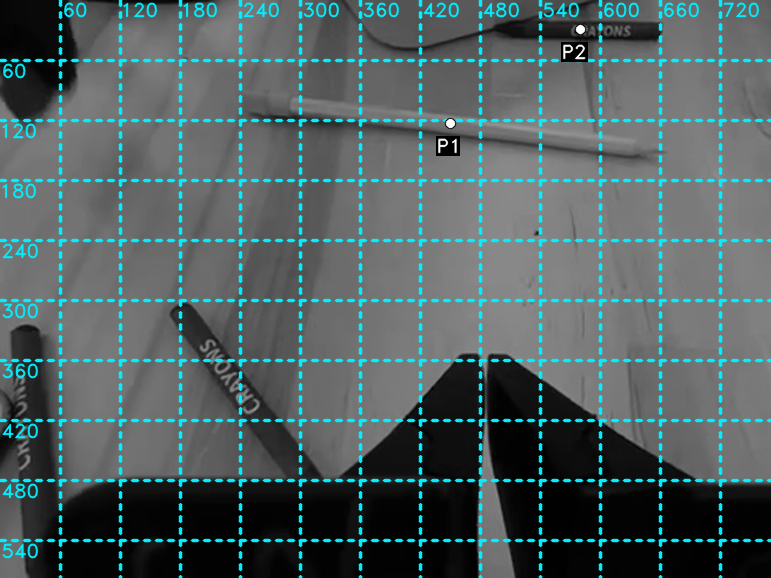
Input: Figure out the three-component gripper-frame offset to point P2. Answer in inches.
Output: 2.4 inches to the right, 3.7 inches up, 8.2 inches forward
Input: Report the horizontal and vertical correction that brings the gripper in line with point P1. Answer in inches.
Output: 0.3 inches to the left, 1.9 inches up
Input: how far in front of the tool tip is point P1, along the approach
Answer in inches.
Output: About 5.7 inches
